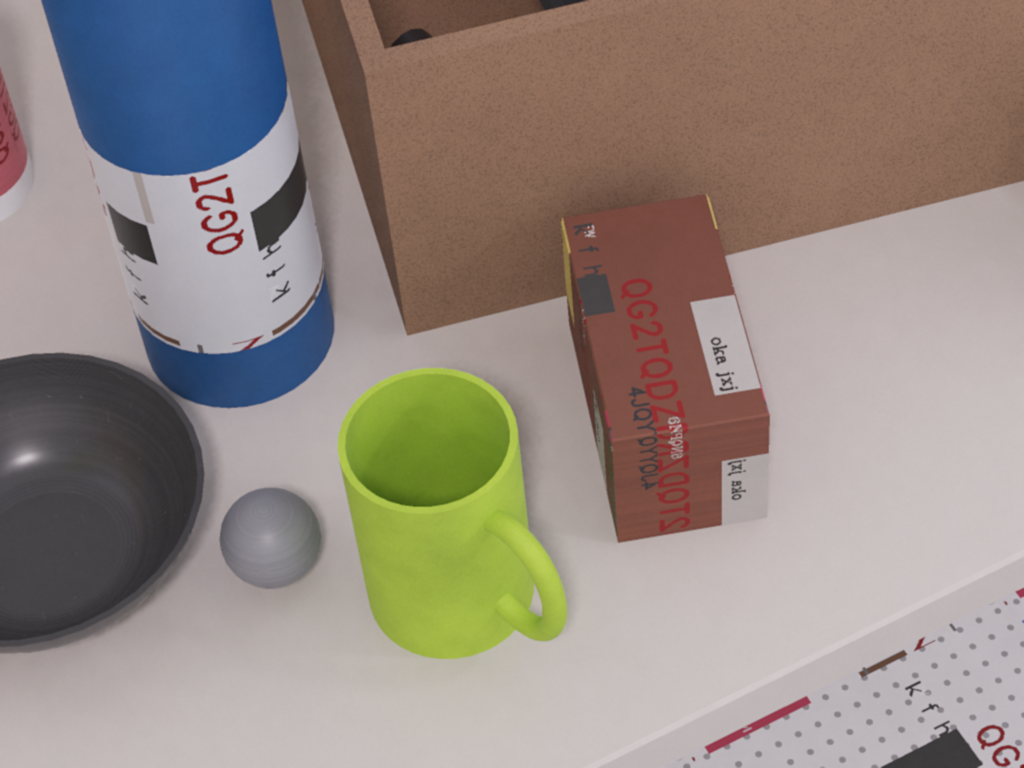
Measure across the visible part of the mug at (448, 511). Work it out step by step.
True span ~ 6.9 cm
Edges: (354, 531), (524, 496)
Span in the image = sqrt((524 - 354)**2 + (531 - 496)**2) = 174 px
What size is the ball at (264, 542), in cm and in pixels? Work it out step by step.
True span ~ 4.2 cm
Edges: (234, 573), (305, 502)
Span in the image = sqrt((305 - 234)**2 + (573 - 502)**2) = 100 px
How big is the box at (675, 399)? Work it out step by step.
True span ~ 14.3 cm
Edges: (632, 206), (704, 527)
Span in the image = sqrt((704 - 632)**2 + (527 - 206)**2) = 329 px
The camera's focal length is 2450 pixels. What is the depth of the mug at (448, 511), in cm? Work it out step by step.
Depth = focal length * true span / span in the image = 2450 * 6.9 / 174 = 97.2 cm
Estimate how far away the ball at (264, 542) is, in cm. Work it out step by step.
Depth = focal length * true span / span in the image = 2450 * 4.2 / 100 = 102.9 cm
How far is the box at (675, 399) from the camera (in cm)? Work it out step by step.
Depth = focal length * true span / span in the image = 2450 * 14.3 / 329 = 106.5 cm
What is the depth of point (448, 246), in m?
1.088
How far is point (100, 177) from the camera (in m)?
1.012
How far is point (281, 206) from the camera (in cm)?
103.0
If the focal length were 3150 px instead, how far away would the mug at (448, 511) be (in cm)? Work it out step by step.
Depth = focal length * true span / span in the image = 3150 * 6.9 / 174 = 124.9 cm
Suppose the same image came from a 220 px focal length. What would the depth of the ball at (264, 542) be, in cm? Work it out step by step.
Depth = focal length * true span / span in the image = 220 * 4.2 / 100 = 9.2 cm
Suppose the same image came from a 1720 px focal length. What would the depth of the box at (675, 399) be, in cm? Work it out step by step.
Depth = focal length * true span / span in the image = 1720 * 14.3 / 329 = 74.8 cm
